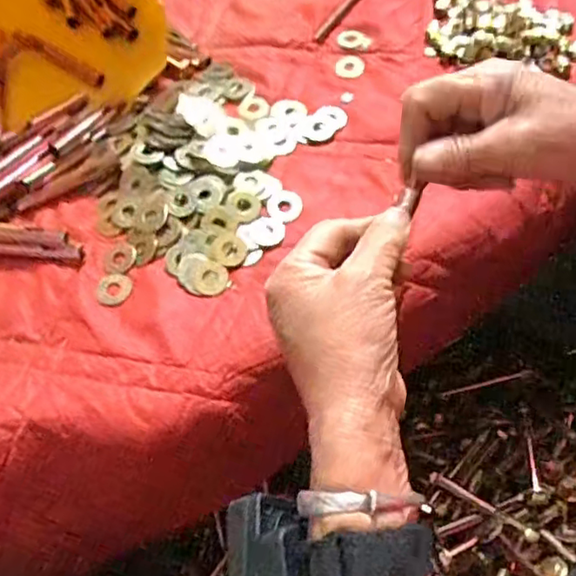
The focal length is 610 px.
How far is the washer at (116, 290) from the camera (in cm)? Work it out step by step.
Endpoints: (96, 290), (132, 290)
Actual size ≈ 2.4 cm
Size in the image = 132 - 96 = 36 px
Distance from the camera = focal length × actual size / size in the image = 610 × 2.4 / 36 = 40.7 cm
